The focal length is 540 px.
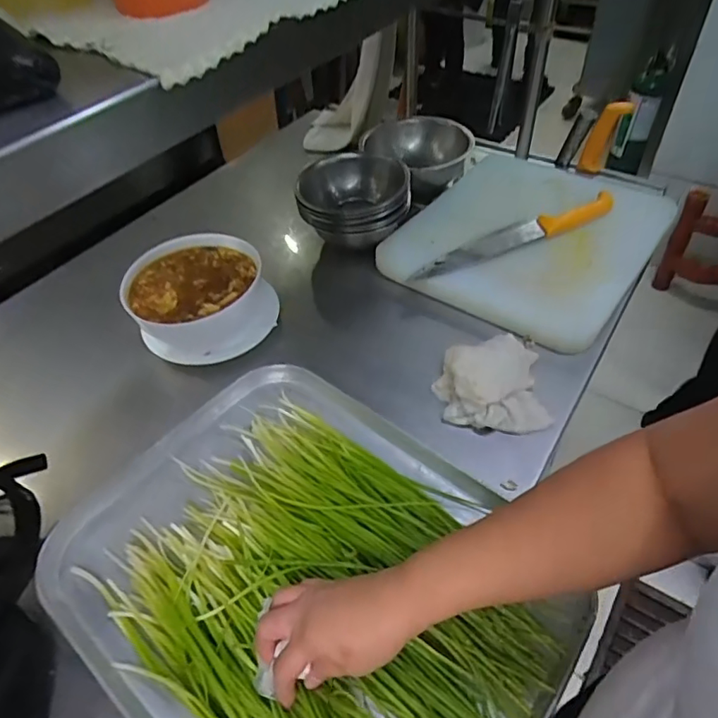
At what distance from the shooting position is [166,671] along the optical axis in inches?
18.16

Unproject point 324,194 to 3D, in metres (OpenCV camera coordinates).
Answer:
(-0.053, -0.256, 0.843)

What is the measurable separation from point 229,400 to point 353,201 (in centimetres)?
42.1

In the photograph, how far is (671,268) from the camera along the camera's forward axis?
2001mm

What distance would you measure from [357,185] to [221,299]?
12.41 inches

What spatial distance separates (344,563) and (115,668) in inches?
8.49

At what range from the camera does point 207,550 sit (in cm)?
53.1

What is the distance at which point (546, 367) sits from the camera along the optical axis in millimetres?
679

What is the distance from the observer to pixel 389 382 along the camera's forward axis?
669 millimetres

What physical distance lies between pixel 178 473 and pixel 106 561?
109 mm

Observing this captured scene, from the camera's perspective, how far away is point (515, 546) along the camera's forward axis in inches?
15.31

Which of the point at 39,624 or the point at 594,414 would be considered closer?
the point at 39,624

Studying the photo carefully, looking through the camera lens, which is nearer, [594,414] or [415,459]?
[415,459]

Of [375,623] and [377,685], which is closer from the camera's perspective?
[375,623]

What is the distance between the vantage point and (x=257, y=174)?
112.7 centimetres

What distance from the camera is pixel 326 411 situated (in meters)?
0.648

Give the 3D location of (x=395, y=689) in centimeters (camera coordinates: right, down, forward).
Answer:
(3.0, 27.0, 44.4)

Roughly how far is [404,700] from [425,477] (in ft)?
0.694

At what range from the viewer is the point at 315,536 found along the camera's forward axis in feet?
1.754

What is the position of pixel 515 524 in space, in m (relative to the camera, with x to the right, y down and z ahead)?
(0.113, 0.119, 0.391)

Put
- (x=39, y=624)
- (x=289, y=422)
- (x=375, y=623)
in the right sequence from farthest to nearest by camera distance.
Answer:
(x=289, y=422) → (x=39, y=624) → (x=375, y=623)

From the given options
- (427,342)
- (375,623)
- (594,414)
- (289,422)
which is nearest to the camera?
(375,623)

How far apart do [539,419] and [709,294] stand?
1.796 meters
